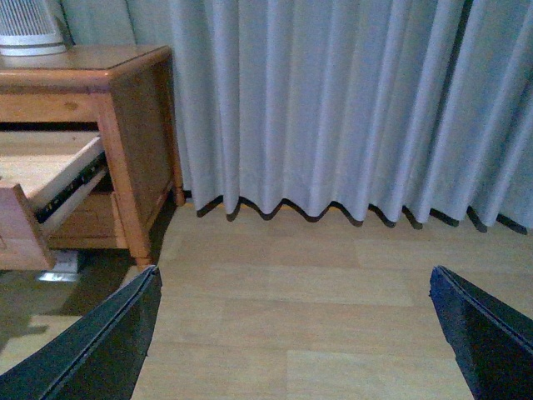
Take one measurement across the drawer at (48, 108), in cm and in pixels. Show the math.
Physical size: about 5.1 cm
Opposite edges: (48, 93), (48, 122)
Size in the image = 122 - 93 = 29 px
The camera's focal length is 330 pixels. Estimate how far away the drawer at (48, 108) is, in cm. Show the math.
Distance from the camera = focal length * physical size / size in the image = 330 * 5.1 / 29 = 58.0 cm
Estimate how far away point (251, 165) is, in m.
1.005
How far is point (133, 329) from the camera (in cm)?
8.3
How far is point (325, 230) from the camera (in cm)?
104.6
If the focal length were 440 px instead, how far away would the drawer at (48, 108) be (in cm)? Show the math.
Distance from the camera = focal length * physical size / size in the image = 440 * 5.1 / 29 = 77.4 cm
